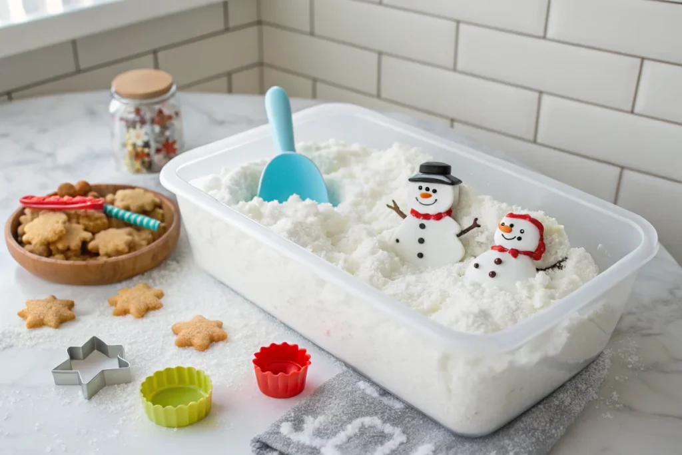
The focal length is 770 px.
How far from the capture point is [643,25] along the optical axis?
1164 mm

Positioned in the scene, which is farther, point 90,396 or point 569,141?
point 569,141

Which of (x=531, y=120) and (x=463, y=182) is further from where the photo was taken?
(x=531, y=120)

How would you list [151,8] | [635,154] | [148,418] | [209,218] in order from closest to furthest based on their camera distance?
[148,418] < [209,218] < [635,154] < [151,8]

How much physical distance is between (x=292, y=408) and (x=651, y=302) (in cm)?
48

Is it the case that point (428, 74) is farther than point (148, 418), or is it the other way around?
point (428, 74)

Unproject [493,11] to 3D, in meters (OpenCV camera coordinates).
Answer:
(0.26, -0.37, 1.33)

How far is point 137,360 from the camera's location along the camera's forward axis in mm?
831

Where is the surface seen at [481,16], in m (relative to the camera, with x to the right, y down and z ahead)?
(0.25, -0.37, 1.35)

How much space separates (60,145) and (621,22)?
92 cm

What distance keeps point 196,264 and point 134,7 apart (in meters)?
0.67

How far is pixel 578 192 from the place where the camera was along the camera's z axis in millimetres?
936

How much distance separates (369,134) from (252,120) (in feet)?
1.00

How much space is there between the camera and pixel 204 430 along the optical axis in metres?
0.74

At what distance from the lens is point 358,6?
1523mm

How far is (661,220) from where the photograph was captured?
4.16 feet

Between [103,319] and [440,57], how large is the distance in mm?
832

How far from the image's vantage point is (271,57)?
1.75 metres

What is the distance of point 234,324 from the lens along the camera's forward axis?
89 centimetres

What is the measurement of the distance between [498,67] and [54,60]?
32.0 inches

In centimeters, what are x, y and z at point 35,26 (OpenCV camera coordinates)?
(-51, -34, 130)

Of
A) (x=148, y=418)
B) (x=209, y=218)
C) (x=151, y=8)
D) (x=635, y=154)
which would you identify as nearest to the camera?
(x=148, y=418)

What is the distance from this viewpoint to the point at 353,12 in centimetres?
154
